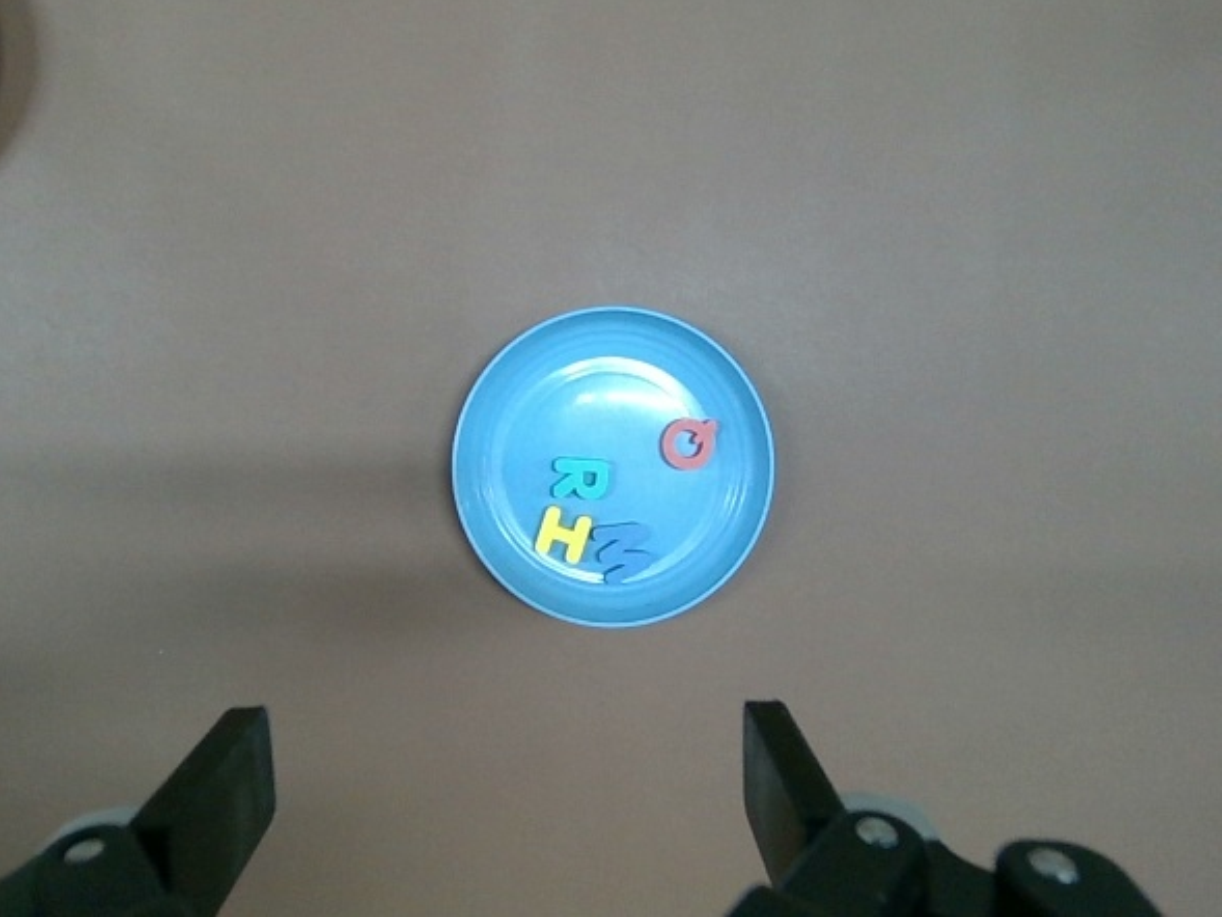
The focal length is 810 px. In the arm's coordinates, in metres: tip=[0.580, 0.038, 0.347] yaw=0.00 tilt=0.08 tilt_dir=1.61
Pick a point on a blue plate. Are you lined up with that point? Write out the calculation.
Blue plate: at (611, 449)
Where the gripper would land: (542, 495)
Gap right in the picture ~ 0.044 m
Gap up in the picture ~ 0.029 m
Picture right, in the arm's axes = (cos(yaw), sin(yaw)) = (cos(0.00), sin(0.00)) = (1.000, 0.000)
Picture up, in the arm's axes = (-sin(yaw), cos(yaw)) = (0.000, 1.000)
Move = gap right * picture right + gap up * picture up = 0.044 * (1.000, 0.000) + 0.029 * (0.000, 1.000) = (0.044, 0.029) m
Target = tip + move = (0.580, 0.038) + (0.044, 0.029) = (0.624, 0.067) m
Distance to move = sqrt(0.044**2 + 0.029**2) = 0.053 m
Lined up (within 0.02 m)? 0.053 >= 0.02, so no
